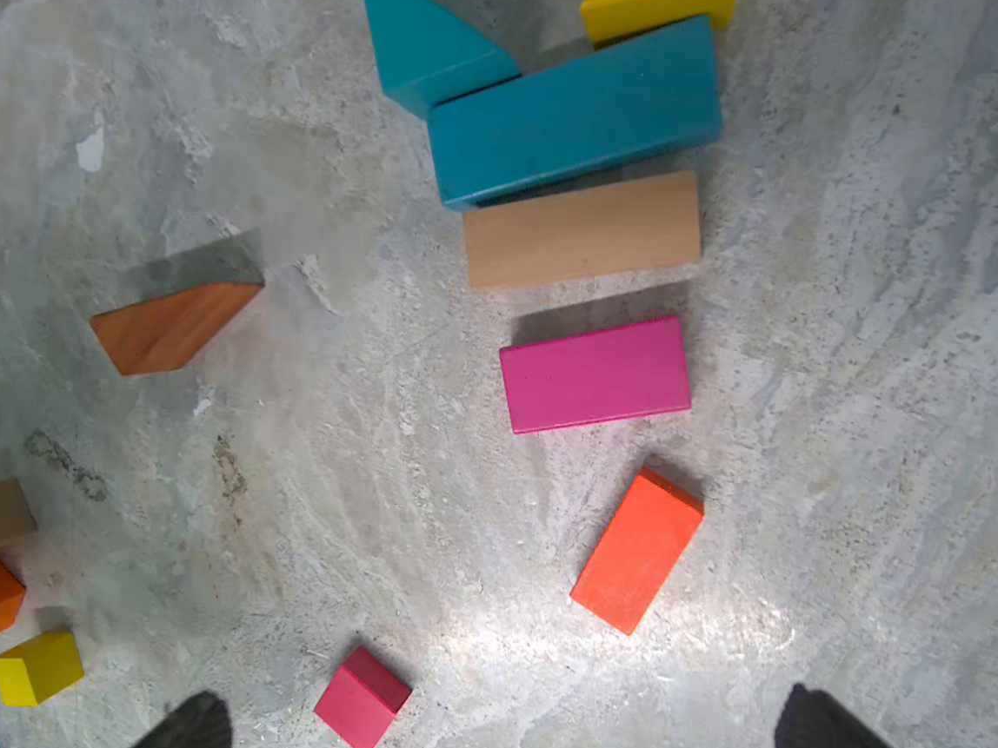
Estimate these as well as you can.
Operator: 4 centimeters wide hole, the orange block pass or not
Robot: Yes
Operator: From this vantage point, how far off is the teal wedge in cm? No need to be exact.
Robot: Approximately 18 centimeters
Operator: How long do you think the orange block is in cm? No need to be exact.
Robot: Approximately 5 centimeters
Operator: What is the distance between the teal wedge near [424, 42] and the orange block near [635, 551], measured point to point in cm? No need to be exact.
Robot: Approximately 17 centimeters
